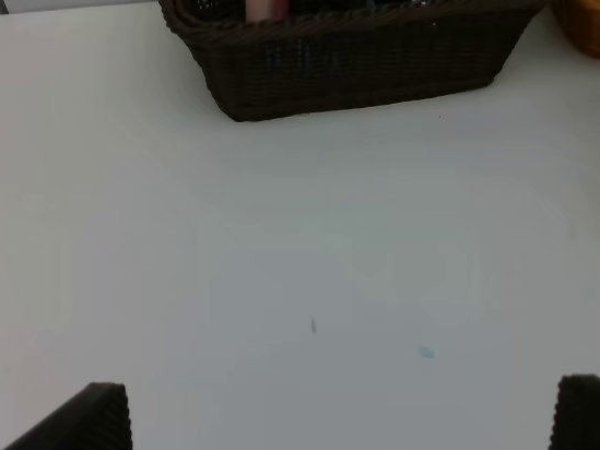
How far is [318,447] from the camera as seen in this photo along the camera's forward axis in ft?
1.182

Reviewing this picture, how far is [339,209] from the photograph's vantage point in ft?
1.562

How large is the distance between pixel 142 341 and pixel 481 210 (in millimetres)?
250

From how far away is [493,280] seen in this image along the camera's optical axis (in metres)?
0.434

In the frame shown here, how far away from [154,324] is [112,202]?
0.112 m

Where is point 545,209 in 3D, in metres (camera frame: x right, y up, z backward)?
(0.177, 0.011, -0.475)

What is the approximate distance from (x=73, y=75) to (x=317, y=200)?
0.249 m

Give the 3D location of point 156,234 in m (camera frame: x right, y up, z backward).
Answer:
(-0.099, -0.006, -0.461)

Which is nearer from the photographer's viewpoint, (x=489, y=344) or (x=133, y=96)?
(x=489, y=344)

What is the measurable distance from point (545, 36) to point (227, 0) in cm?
29.3

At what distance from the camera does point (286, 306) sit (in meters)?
0.422

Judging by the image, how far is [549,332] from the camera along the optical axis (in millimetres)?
407

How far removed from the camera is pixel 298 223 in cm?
46.8

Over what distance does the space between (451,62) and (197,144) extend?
20.7 centimetres

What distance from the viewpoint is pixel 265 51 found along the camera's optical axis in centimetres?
46.2

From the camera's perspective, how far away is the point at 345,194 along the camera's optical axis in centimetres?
48.6

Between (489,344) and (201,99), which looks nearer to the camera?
(489,344)

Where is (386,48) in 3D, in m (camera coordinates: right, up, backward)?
(0.063, 0.128, -0.486)

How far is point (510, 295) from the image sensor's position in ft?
1.398

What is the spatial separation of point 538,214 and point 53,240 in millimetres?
338
